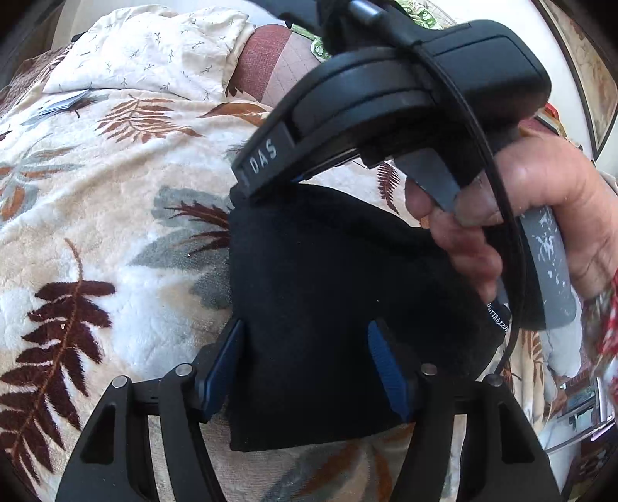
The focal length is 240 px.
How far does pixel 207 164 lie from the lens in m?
0.208

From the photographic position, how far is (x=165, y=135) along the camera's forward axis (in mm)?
201

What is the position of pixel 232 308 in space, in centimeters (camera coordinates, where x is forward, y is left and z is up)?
(12.6, 4.2, -2.8)

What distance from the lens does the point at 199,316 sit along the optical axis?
11.1 centimetres

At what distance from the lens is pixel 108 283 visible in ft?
0.313

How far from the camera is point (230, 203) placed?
18.7 centimetres

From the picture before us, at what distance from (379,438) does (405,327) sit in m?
0.076

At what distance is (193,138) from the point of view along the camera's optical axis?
0.224m

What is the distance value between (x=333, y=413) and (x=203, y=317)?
0.266 ft

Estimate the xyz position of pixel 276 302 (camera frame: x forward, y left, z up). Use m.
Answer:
(0.113, 0.015, -0.021)

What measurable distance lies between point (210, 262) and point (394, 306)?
12.1 cm

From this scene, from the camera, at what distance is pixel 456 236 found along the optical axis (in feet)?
0.277

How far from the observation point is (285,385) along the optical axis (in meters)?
0.094

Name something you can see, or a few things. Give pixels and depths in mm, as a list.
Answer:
- black pants [328,293]: 127 mm
- leaf-print blanket [115,216]: 125 mm

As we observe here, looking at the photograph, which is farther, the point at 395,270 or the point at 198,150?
the point at 198,150

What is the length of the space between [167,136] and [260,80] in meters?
0.300

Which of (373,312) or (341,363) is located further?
(373,312)

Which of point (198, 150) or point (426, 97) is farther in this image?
point (198, 150)
